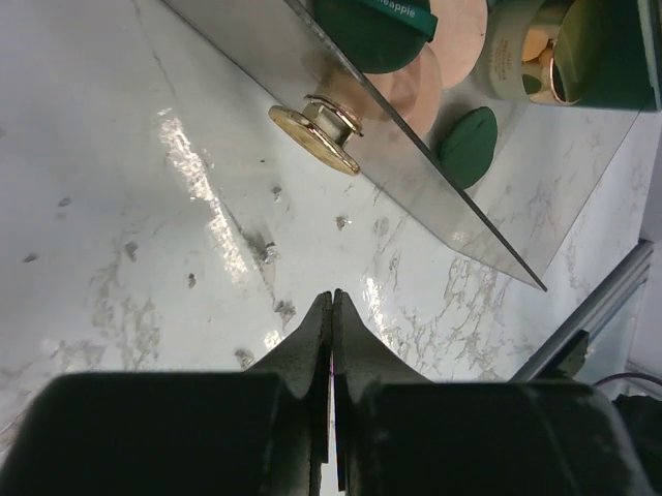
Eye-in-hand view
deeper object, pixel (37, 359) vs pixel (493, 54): pixel (493, 54)
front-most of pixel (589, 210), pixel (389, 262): pixel (389, 262)
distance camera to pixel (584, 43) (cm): 21.3
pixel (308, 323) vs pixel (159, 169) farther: pixel (159, 169)
